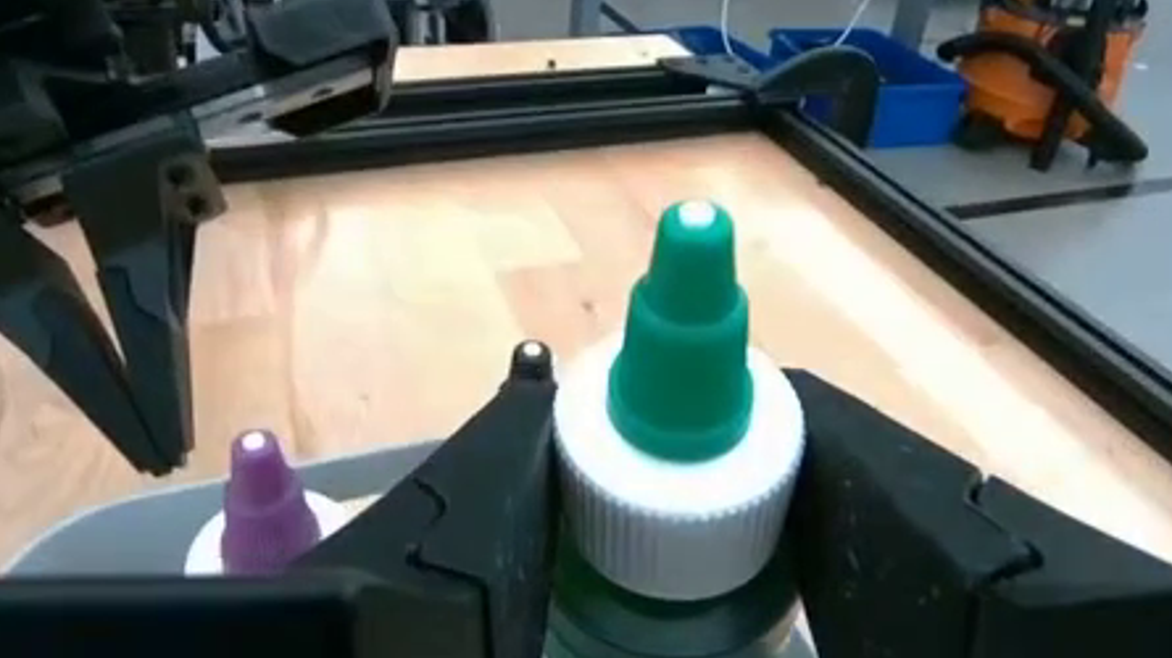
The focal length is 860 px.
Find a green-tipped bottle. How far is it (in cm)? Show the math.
Location: (678, 372)
Endpoints: (562, 459), (793, 473)
Size in pixels = √((793 - 562)² + (473 - 459)²) = 231 px
True size ≈ 2.3 cm
Depth = focal length · true size / size in pixels = 860 · 2.3 / 231 = 8.6 cm
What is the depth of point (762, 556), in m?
0.088
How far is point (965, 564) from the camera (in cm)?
6.1
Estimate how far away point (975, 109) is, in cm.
260.6
